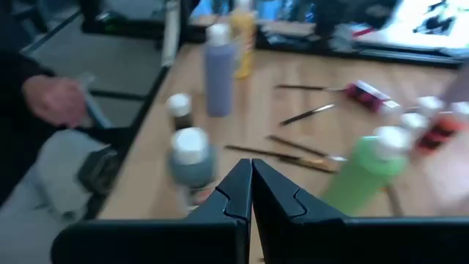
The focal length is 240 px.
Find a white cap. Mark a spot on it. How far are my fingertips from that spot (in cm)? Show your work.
Where the fingertips would meet: pixel (256, 170), depth ≈ 10.9 cm
White cap: pixel (189, 139), depth ≈ 21.0 cm
Forward = object depth − fingertip depth = 21.0 − 10.9 = 10.1 cm
Right of the fingertips ≈ -4.9 cm
Down from the fingertips ≈ -1.0 cm
Distance = √(forward² + right² + down²) = √(10.1² + (-4.9)² + (-1.0)²) = 11.3 cm
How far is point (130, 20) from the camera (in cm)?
66.0
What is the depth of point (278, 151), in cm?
40.8
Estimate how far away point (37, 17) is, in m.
2.121
